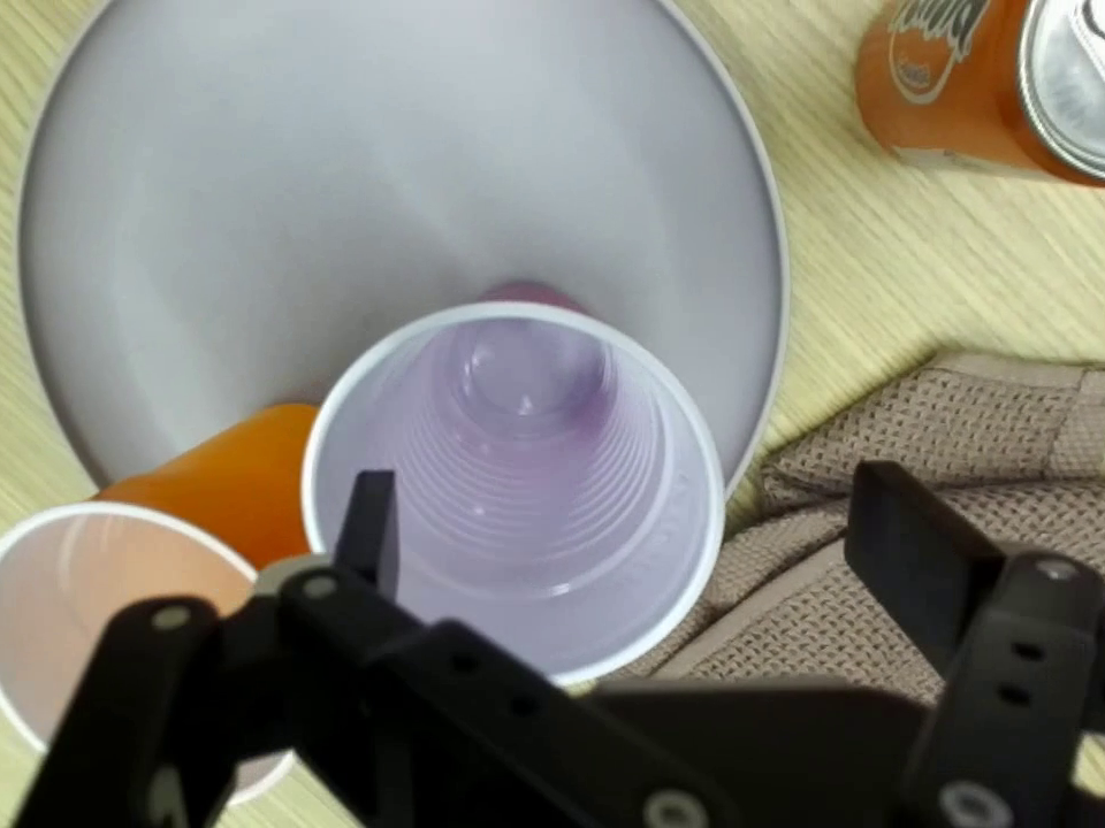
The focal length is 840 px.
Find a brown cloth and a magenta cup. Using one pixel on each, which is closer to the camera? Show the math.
Brown cloth: at (1000, 424), depth ≈ 27.3 cm
Magenta cup: at (526, 551), depth ≈ 23.6 cm
Compare the depths: 23.6 < 27.3
Closer: magenta cup
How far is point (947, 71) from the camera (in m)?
0.19
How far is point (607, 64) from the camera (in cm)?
25.9
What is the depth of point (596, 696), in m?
0.10
